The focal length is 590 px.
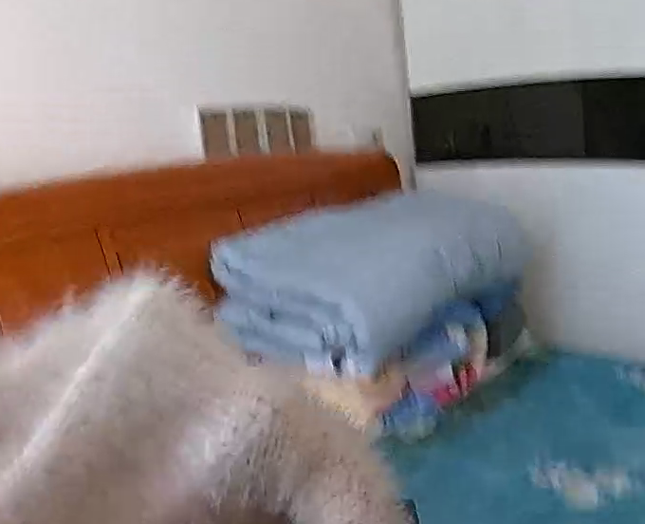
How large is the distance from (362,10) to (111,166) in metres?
1.112

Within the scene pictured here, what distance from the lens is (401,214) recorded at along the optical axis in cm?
133.2

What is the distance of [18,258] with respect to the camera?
1.036 metres

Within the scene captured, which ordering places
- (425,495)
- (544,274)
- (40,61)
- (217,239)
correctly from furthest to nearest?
(544,274)
(217,239)
(40,61)
(425,495)

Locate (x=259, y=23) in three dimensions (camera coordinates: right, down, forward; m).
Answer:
(-0.186, -0.702, 1.590)

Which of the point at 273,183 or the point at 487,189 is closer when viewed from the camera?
the point at 273,183

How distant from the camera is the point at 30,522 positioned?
0.325 feet

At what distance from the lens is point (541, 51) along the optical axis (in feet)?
5.773

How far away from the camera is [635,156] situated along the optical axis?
161.0cm

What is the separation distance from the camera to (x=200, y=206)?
135.3cm

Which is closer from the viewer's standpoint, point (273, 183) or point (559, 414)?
point (559, 414)

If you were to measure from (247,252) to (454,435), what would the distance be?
1.951 feet

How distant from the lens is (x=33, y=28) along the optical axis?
111.6cm

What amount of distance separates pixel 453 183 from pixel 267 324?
108.6 cm

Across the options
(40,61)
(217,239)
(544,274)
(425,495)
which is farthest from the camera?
(544,274)

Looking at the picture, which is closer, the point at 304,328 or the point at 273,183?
the point at 304,328

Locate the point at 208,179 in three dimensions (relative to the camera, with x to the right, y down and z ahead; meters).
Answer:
(-0.274, -0.202, 1.376)

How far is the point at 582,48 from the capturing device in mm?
1660

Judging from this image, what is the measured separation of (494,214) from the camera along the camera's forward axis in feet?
4.710

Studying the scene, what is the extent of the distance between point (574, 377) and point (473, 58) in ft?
3.844

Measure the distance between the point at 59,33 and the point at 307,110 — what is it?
2.648 feet

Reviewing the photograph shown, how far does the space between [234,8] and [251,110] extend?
30.8cm

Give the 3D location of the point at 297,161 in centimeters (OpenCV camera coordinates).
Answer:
(-7.0, -27.8, 158.9)
